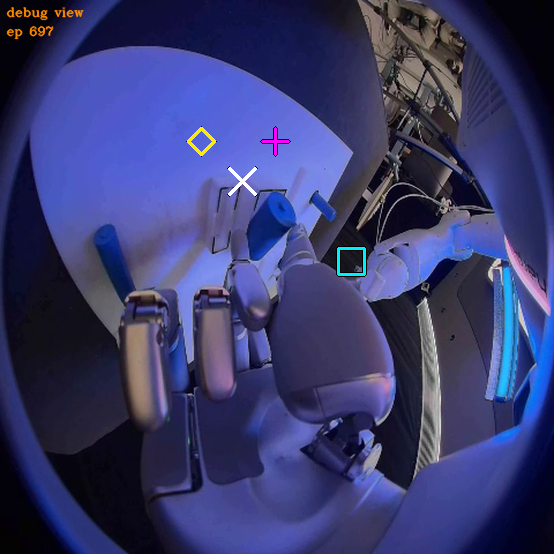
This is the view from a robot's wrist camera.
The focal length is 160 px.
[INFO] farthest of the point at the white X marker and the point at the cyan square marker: The point at the cyan square marker.
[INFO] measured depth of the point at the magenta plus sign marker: 0.12 meters.
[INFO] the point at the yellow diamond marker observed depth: 0.08 meters.
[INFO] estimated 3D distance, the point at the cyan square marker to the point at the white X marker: 1.89 meters.
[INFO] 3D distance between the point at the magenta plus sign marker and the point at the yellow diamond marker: 0.07 meters.
